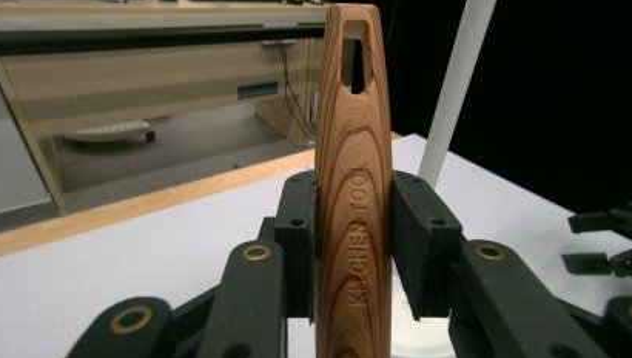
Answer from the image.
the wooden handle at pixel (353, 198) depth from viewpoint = 9 centimeters
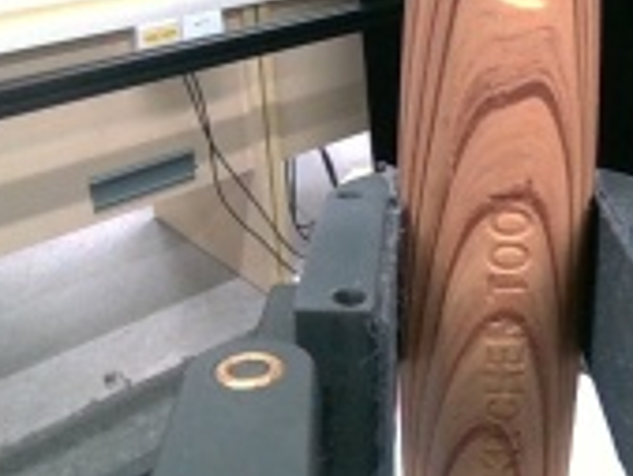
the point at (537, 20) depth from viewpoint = 9 centimeters
